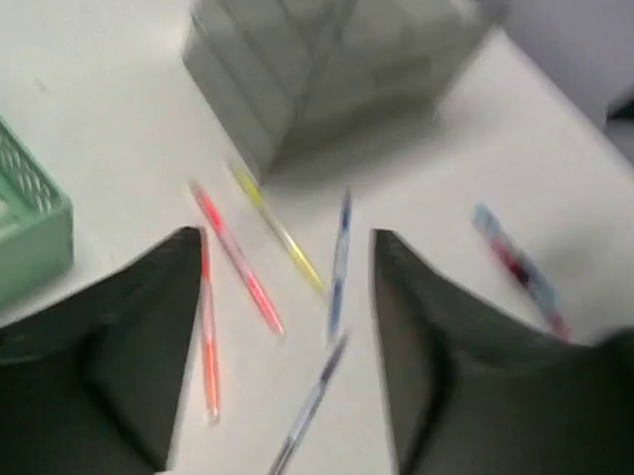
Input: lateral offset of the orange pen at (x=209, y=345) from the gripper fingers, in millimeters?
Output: Left: 67 mm.
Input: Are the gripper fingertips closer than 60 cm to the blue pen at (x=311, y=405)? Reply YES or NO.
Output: YES.
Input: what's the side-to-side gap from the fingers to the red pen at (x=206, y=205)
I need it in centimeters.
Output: Left: 8.1 cm.
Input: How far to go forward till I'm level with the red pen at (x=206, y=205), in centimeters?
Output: Approx. 20.7 cm.
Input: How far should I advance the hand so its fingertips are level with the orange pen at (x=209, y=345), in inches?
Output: Approx. 3.4 in.
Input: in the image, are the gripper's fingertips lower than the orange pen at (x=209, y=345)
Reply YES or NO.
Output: NO.
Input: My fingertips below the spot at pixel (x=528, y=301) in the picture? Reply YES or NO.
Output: NO.
